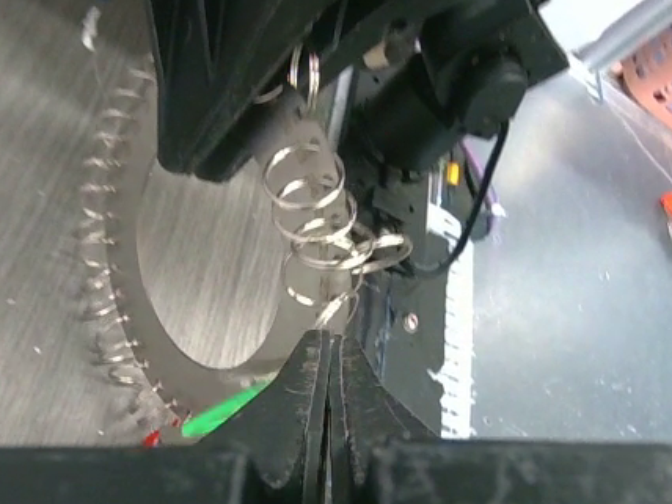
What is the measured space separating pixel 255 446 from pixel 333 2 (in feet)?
0.40

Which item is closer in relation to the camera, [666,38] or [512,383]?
[512,383]

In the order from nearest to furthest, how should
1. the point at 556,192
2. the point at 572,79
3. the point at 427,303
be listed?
the point at 427,303 < the point at 556,192 < the point at 572,79

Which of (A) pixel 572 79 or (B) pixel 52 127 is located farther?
(A) pixel 572 79

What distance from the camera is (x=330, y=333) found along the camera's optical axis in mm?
142

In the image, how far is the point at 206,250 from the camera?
32.3 centimetres

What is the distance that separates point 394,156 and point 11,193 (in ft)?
0.74

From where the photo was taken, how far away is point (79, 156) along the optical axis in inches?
12.07

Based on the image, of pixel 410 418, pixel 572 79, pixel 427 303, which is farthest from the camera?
pixel 572 79

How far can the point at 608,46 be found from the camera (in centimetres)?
67.3

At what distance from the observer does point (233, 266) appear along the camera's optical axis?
1.074 feet

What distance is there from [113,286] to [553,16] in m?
0.25

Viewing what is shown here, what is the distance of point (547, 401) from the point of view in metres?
0.41

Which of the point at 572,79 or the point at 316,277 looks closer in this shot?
the point at 316,277

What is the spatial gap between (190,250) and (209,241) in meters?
0.01

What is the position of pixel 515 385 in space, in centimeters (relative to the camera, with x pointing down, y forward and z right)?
(8.8, 40.2, 11.8)

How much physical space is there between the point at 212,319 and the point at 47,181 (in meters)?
0.10

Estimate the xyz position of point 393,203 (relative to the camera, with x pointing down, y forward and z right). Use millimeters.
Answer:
(-31, 403, 37)

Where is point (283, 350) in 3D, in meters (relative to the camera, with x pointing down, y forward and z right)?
(0.029, 0.179, -0.015)

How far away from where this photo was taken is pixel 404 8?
6.80 inches

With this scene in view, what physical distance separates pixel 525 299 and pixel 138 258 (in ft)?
0.92

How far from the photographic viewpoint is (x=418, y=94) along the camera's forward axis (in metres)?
0.37

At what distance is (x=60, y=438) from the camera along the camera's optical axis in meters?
0.24
